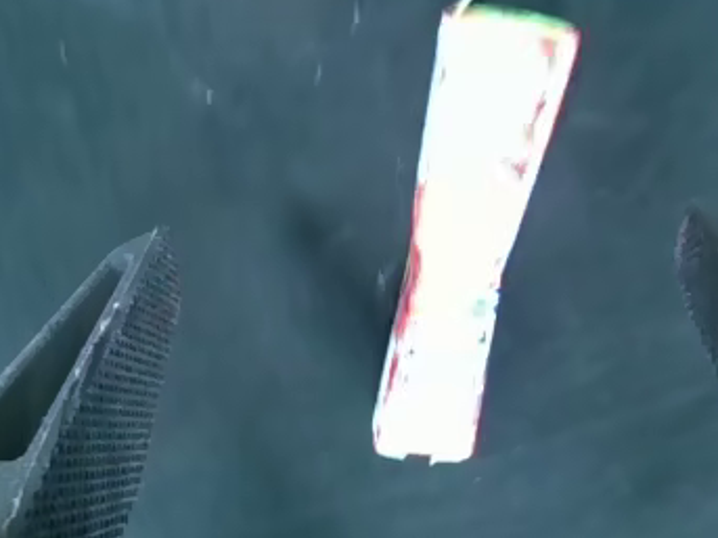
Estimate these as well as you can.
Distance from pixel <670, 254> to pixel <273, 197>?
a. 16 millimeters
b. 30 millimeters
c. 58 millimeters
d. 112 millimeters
d.
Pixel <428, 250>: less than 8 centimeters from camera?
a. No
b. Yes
a.
